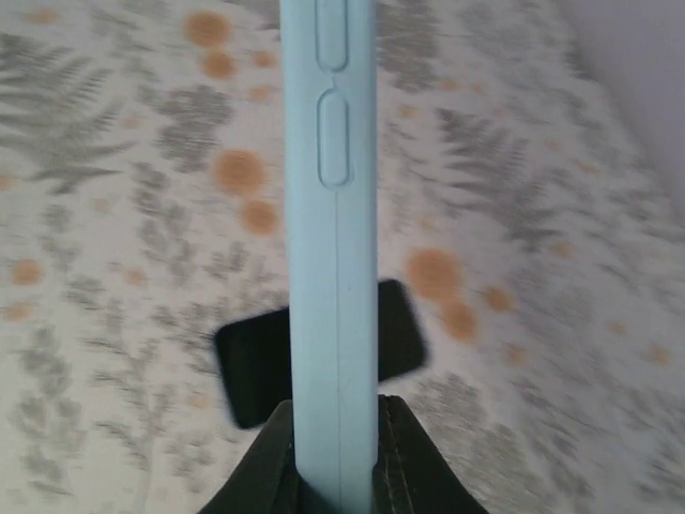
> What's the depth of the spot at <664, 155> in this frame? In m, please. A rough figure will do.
about 0.45m
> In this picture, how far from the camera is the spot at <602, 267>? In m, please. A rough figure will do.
about 0.40m
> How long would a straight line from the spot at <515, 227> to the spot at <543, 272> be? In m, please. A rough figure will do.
about 0.04m
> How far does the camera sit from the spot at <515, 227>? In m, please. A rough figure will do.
about 0.40m
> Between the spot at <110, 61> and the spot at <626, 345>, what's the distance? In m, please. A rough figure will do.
about 0.48m
